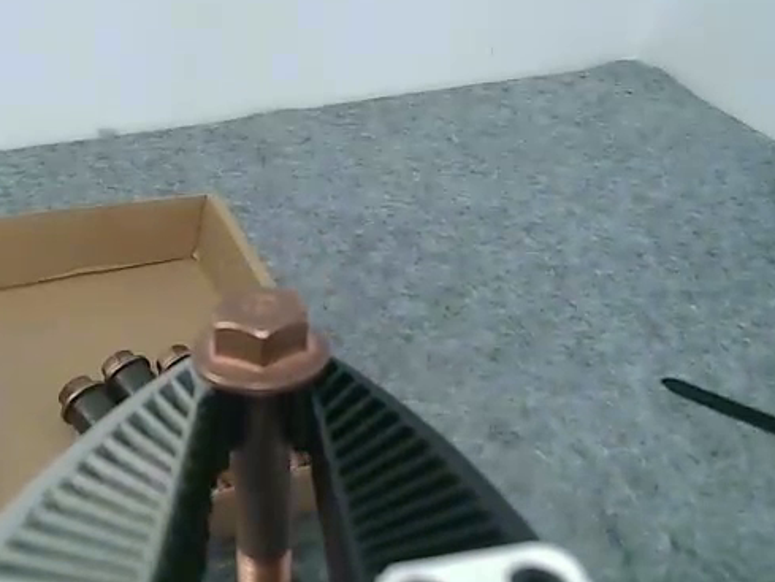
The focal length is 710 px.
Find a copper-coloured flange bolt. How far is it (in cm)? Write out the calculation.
Position in the image: (86, 403)
Edge pixels: (62, 418), (102, 386)
Size in the image = √((102 - 62)² + (418 - 386)²) = 51 px
Real size ≈ 1.8 cm
Distance from the camera = focal length · real size / size in the image = 710 · 1.8 / 51 = 25.1 cm
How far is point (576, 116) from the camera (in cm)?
55.8
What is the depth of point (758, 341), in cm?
37.2
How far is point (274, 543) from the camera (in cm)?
12.1
